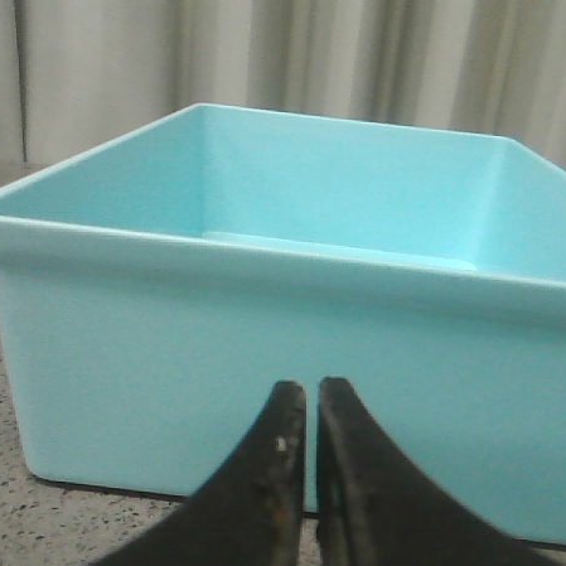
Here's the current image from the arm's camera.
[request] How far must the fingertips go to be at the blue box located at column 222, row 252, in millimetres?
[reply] 80
